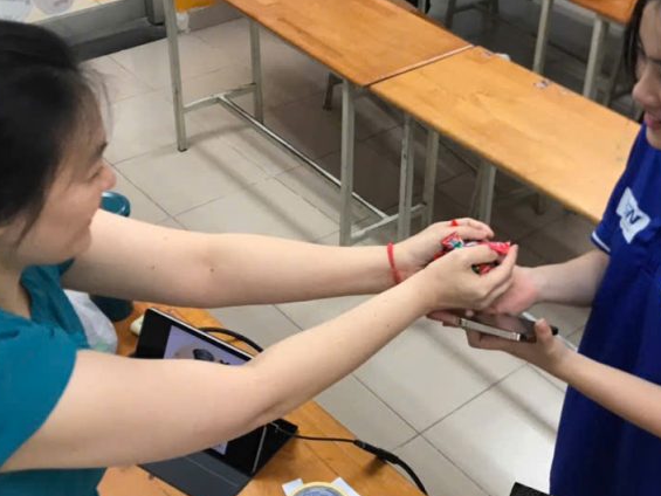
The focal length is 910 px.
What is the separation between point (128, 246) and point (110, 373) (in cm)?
38

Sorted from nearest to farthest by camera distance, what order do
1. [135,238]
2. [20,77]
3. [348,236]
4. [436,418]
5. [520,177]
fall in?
[20,77], [135,238], [520,177], [436,418], [348,236]

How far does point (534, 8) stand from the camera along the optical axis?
496 centimetres

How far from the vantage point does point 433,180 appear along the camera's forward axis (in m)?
3.08

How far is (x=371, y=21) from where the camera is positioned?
116 inches

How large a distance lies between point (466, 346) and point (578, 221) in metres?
0.87

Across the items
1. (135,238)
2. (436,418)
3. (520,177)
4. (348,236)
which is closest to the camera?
(135,238)

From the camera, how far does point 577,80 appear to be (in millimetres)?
4274

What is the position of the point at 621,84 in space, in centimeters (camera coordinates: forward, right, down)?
(411, 136, -76)

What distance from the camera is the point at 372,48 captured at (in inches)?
110

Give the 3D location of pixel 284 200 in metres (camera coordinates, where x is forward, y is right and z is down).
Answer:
(3.46, -0.17, -0.18)

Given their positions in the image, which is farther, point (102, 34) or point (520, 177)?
point (102, 34)

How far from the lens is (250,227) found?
3333mm

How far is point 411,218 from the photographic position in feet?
10.6

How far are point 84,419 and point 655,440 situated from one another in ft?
2.62

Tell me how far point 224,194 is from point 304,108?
0.75 metres

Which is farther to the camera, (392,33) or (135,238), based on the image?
(392,33)

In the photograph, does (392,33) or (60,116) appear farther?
(392,33)

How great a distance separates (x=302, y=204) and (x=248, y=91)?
81 centimetres

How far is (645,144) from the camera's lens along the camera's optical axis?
49.6 inches

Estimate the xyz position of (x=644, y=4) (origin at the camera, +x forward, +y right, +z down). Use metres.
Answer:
(1.07, 0.38, -0.30)

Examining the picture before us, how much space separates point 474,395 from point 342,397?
1.26ft

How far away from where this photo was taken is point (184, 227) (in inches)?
130
